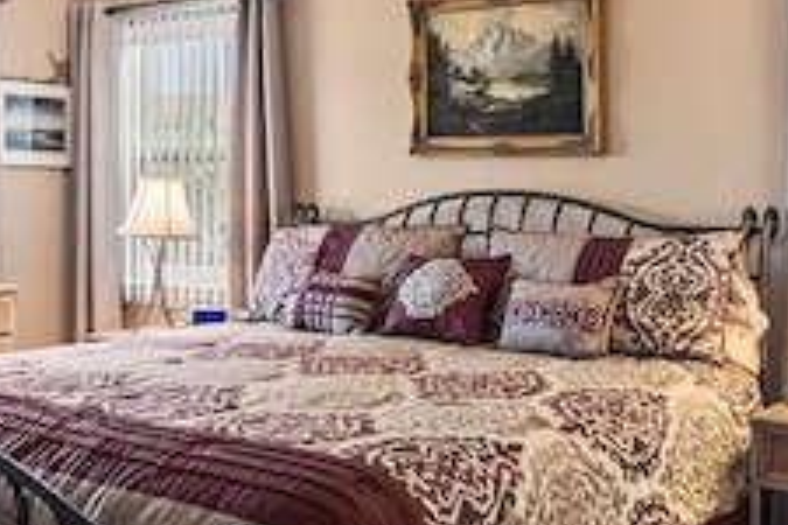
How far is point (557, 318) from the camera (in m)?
3.592
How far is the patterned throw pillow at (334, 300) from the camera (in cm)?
413.3
